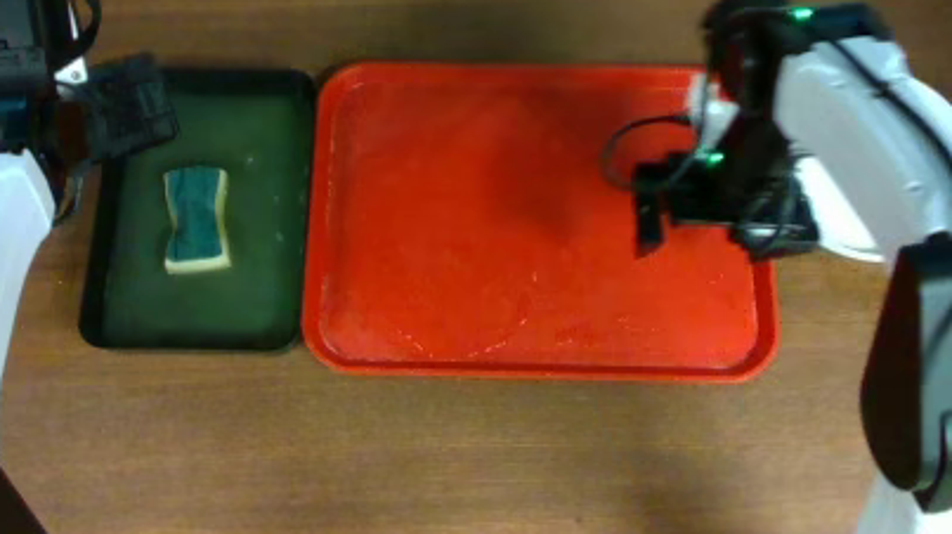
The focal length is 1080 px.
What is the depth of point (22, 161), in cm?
55.0
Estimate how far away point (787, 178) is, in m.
0.754
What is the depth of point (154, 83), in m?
0.778
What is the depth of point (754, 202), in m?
0.774
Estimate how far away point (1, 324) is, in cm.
51.5
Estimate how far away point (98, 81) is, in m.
0.752
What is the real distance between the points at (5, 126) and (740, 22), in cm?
48.1
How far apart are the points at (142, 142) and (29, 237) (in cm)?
21.2
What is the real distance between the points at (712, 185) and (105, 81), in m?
0.440
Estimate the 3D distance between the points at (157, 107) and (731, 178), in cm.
41.5
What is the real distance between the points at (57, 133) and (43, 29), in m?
0.092
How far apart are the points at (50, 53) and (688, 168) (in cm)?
45.8
